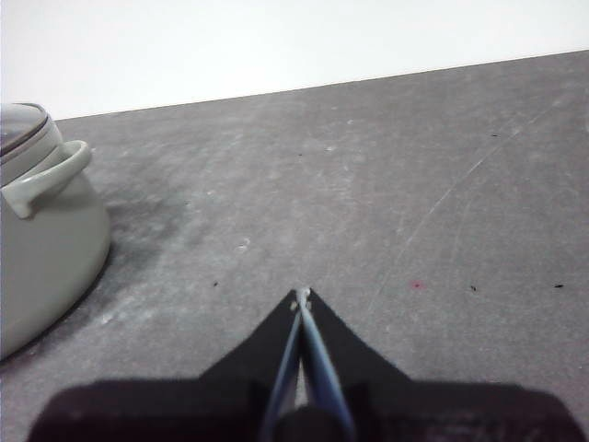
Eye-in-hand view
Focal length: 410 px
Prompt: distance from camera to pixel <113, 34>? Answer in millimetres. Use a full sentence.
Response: Looking through the camera, pixel <113, 34> is about 779 millimetres away.

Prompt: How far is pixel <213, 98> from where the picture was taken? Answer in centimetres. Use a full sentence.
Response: Pixel <213, 98> lies at roughly 81.8 centimetres from the camera.

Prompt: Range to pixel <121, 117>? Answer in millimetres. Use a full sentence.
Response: The z-distance from the camera to pixel <121, 117> is 828 millimetres.

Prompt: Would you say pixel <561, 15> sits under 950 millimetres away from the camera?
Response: yes

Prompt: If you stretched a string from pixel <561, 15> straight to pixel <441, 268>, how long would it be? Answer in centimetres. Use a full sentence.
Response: distance from pixel <561, 15> to pixel <441, 268> is roughly 56.2 centimetres

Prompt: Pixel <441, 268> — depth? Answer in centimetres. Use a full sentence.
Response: Measured from the camera, pixel <441, 268> is 30.9 centimetres away.

